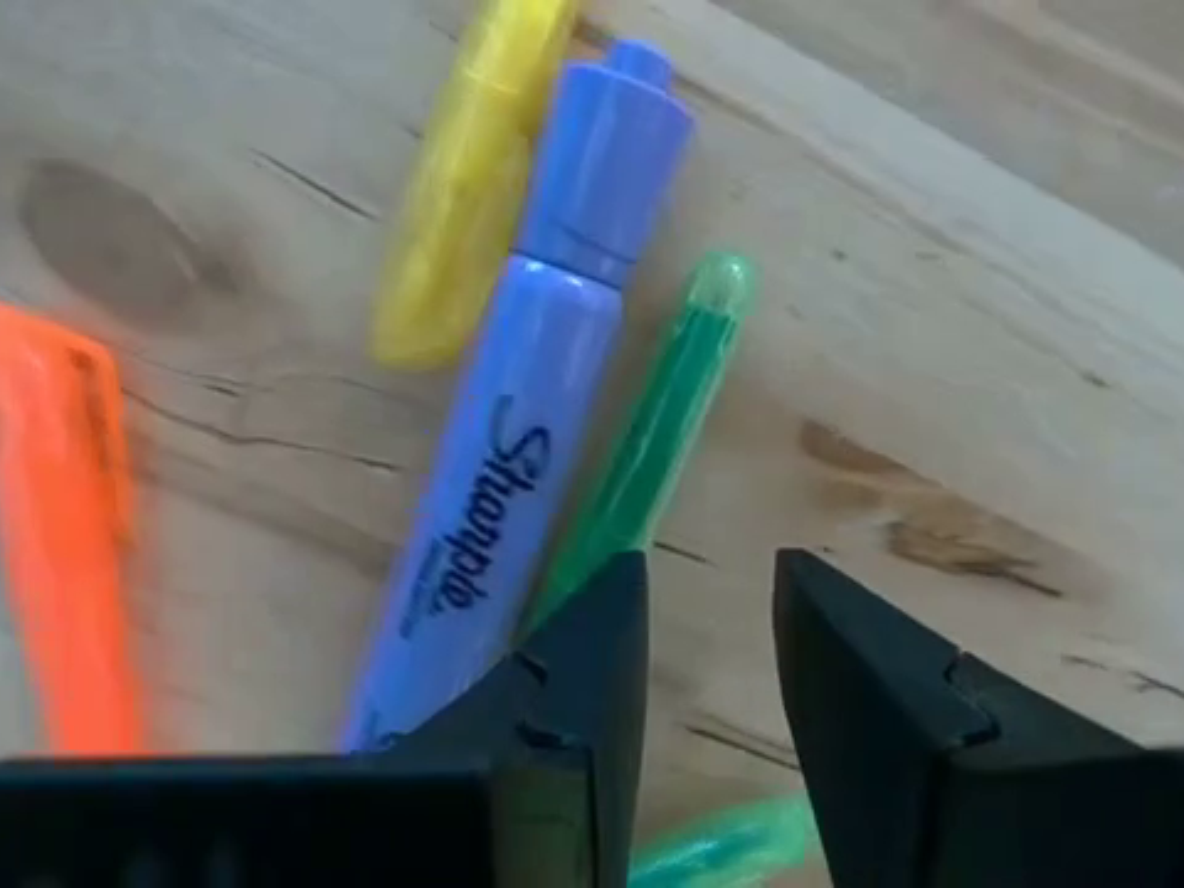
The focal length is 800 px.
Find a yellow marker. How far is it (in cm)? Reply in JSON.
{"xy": [469, 176], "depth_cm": 10.5}
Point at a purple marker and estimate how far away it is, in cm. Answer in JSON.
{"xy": [617, 131], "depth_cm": 10.0}
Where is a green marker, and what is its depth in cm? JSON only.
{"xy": [630, 497], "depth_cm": 11.4}
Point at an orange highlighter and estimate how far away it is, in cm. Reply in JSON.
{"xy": [48, 390], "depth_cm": 10.3}
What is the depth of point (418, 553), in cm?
10.8
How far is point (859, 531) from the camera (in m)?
0.121
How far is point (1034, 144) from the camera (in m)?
0.111
